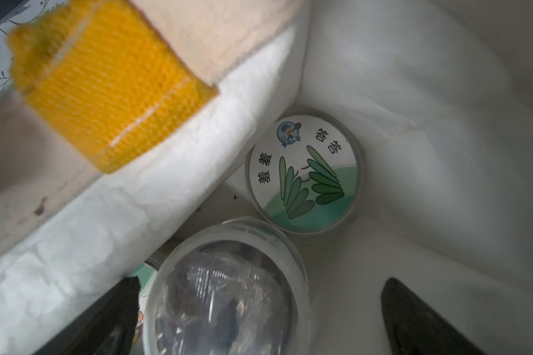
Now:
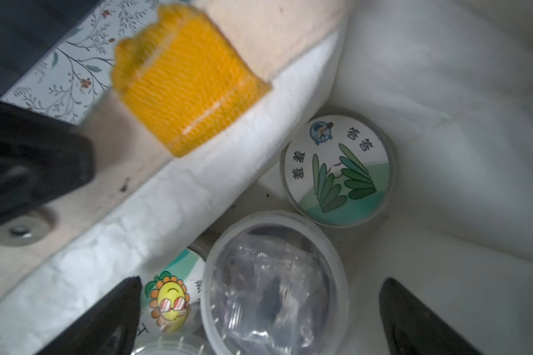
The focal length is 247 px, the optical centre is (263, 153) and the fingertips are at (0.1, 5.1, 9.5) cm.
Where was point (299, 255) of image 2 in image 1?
[258, 274]
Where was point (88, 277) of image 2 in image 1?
out of view
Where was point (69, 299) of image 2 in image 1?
out of view
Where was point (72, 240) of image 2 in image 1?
out of view
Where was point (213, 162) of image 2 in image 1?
[151, 179]
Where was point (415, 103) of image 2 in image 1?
[382, 108]
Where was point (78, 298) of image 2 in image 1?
out of view
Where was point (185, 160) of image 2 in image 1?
[117, 177]
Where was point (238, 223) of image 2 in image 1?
[192, 239]
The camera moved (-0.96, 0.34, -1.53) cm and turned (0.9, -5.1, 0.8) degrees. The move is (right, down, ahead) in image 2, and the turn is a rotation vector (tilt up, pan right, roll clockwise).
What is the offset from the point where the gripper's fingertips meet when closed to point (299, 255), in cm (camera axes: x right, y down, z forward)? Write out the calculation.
Match in image 1: (258, 274)
Lens distortion: small
Corrected for the turn = (258, 274) rotated by (-0.9, 5.1, -0.8) degrees = (282, 279)
Shift in y = 279 - 255 = 24 px
Pixels from centre = 279 - 153 = 126 px
Depth = (focal length × move down - pixels from centre × move ahead) / shift = (247 × 0.34 - 126 × (-1.53)) / 24 = (83.98 - (-192.78)) / 24 = 276.76 / 24 = 11.5 cm
Right of the camera ≈ 1.7 cm
Down from the camera ≈ 4.4 cm
Offset = (right, down, depth) - fingertips = (1.7, 4.4, 11.5) - (0.1, 5.1, 9.5) = (1.6, -0.7, 2.0) cm
Is that point where the fingertips would close? no
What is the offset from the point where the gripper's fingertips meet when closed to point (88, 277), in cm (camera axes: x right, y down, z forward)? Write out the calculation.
Match in image 1: out of view, so can't triangulate
Depth by eye ≈ 8.9 cm
Right of the camera ≈ -6.4 cm
Down from the camera ≈ 4.2 cm
Offset = (right, down, depth) - fingertips = (-6.4, 4.2, 8.9) - (0.1, 5.1, 9.5) = (-6.5, -0.9, -0.6) cm
Is that point where the fingertips would close? no
